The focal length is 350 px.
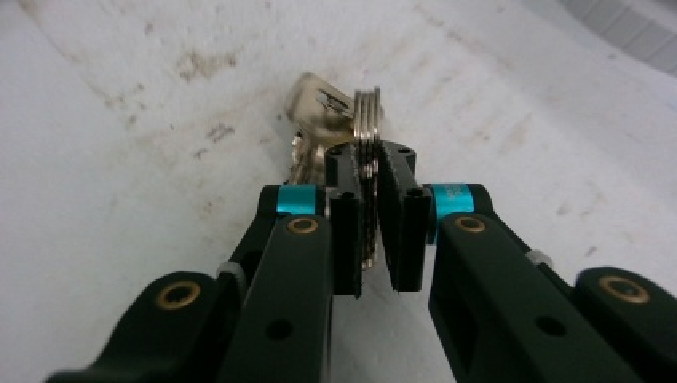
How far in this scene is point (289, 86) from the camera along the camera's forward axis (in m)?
0.127

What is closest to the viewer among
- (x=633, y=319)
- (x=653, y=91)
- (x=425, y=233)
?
(x=633, y=319)

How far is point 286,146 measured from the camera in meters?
0.115

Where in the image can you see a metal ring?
(368, 109)

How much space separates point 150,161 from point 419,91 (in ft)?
0.318

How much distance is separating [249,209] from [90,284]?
49 millimetres

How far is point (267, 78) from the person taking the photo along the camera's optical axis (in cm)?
12.8

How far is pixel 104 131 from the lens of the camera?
0.116 metres

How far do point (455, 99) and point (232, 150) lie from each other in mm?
83

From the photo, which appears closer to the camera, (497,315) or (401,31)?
(497,315)

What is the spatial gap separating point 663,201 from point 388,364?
0.110 metres

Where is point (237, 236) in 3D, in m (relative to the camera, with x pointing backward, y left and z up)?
(-0.105, 0.031, -0.014)

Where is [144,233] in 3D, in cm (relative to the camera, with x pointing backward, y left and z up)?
(-10.4, 5.8, -1.3)

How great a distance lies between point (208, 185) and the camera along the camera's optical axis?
4.36 inches

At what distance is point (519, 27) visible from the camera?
5.74 inches

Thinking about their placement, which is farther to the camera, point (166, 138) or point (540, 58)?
point (540, 58)

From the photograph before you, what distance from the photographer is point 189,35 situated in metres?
0.134

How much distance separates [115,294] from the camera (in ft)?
0.318
